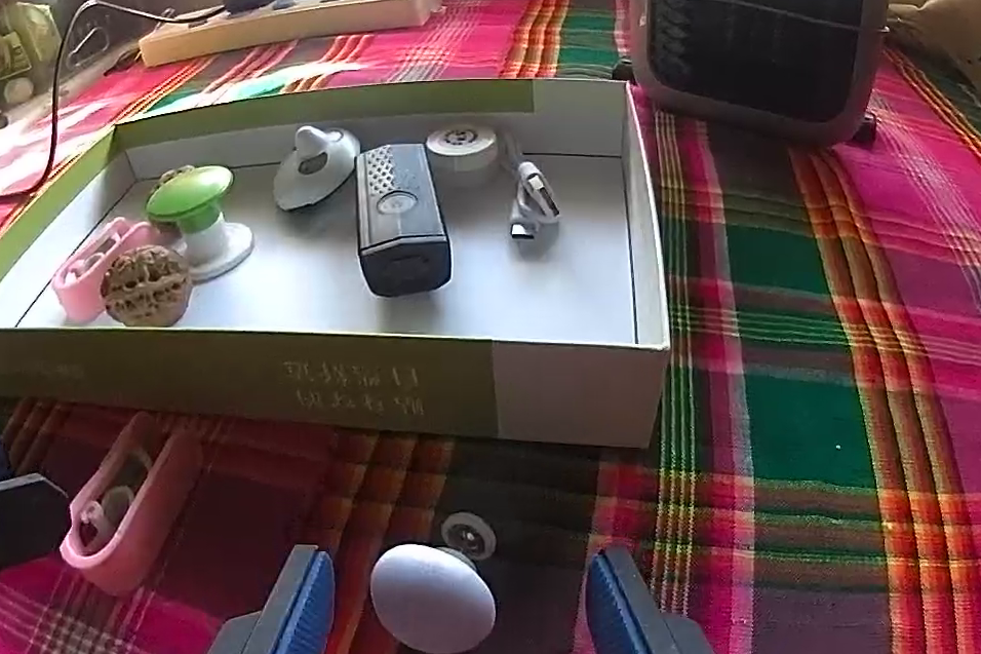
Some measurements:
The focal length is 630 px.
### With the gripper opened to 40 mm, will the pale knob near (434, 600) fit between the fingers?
Yes

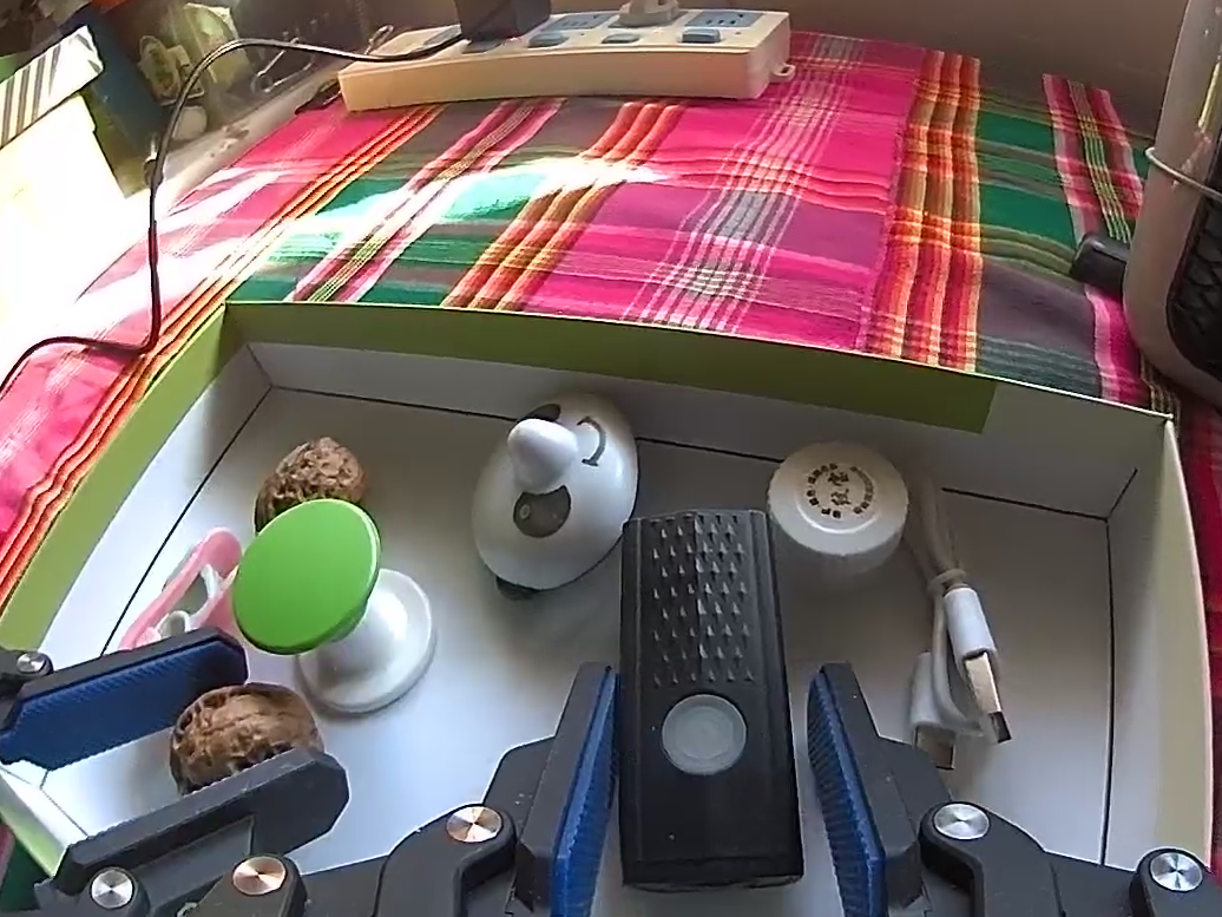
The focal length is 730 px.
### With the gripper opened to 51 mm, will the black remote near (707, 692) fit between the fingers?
Yes

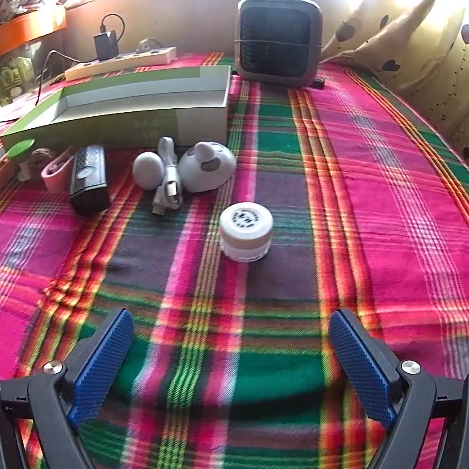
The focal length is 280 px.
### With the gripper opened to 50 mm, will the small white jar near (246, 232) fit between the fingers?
Yes

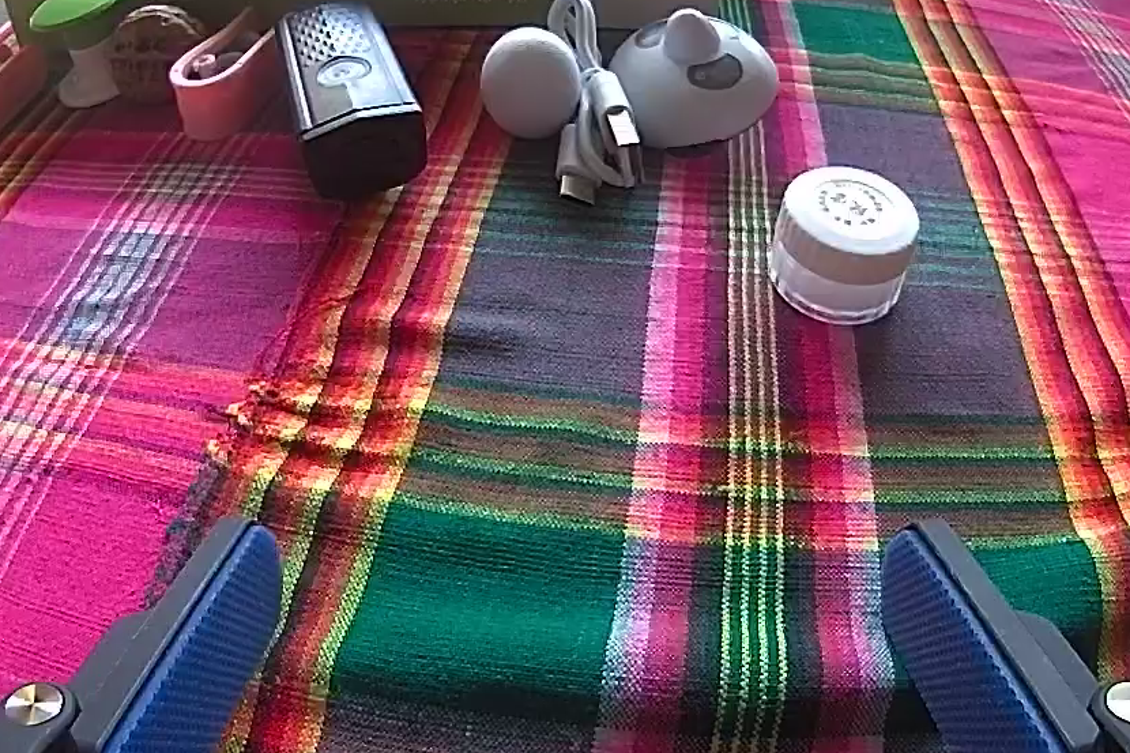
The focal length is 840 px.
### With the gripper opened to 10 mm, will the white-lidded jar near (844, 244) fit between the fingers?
No

